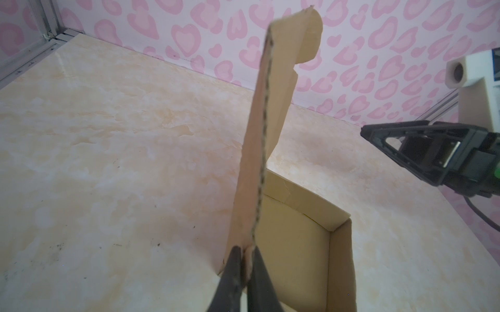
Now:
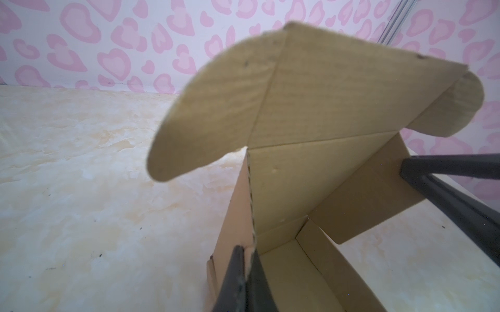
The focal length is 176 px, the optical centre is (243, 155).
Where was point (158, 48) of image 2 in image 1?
[232, 34]
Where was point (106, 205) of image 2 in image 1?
[166, 193]
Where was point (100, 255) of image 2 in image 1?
[158, 244]
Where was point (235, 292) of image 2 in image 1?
on the gripper
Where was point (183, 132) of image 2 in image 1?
moved
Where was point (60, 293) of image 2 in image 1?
[124, 273]
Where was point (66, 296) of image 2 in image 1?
[128, 276]
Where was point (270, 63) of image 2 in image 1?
moved
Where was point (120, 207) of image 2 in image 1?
[177, 198]
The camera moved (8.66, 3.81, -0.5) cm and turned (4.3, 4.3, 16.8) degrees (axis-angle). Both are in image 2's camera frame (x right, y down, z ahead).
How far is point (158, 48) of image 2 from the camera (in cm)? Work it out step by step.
Same point in image 1: (232, 34)
Lens distortion: small, but non-square pixels can throw off triangulation
Depth by eye ≈ 47.6 cm
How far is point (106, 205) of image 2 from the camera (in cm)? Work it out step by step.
Same point in image 1: (166, 193)
Lens distortion: small
With the camera's turn undone = (166, 193) rotated by (-4.3, -4.3, -16.8) degrees = (165, 233)
Disparity in x = 165 − 106 = 59 px
Pixels from centre = 165 − 243 = -78 px
Depth = (focal length × move right − pixels from centre × move ahead) / disparity = (176 × 8.66 − (-78) × (-0.5)) / 59 = (1524.16 − 39) / 59 = 1485.16 / 59 = 25.2 cm
